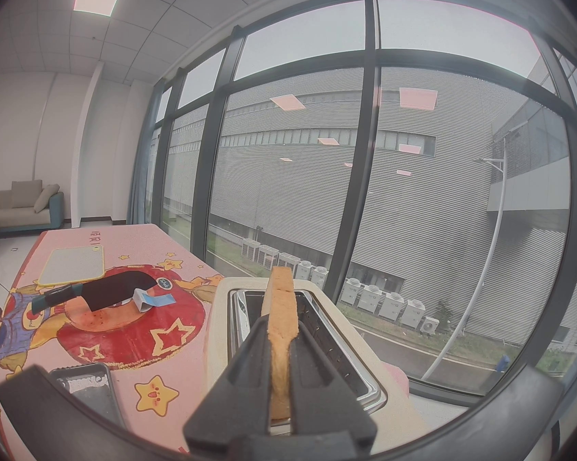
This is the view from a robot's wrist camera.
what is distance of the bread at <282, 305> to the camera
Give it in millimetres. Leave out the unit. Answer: 90
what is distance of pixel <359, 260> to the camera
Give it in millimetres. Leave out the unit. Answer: 980
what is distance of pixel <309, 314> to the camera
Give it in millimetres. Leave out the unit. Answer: 173
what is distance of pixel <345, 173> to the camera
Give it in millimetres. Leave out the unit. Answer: 1031
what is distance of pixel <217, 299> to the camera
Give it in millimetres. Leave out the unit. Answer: 165
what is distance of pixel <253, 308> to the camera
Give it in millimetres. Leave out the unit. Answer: 166
